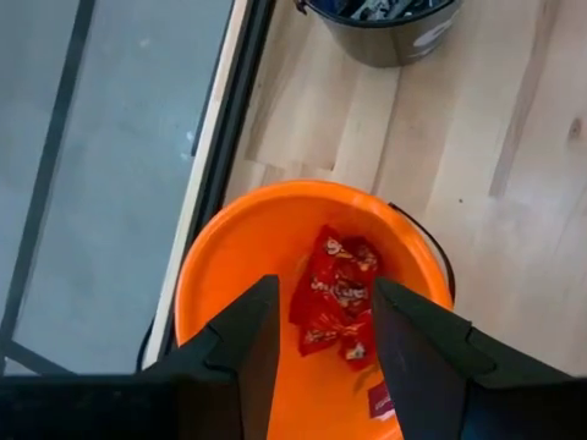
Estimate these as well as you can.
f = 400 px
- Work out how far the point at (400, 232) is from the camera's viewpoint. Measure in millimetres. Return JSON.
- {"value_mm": 216}
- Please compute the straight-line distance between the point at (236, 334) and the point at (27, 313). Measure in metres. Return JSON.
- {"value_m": 1.815}
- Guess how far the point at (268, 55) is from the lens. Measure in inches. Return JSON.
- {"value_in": 15.0}
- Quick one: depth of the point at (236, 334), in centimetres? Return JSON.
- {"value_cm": 7.1}
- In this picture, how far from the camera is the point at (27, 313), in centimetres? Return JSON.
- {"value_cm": 152.4}
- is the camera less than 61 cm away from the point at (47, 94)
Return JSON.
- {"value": false}
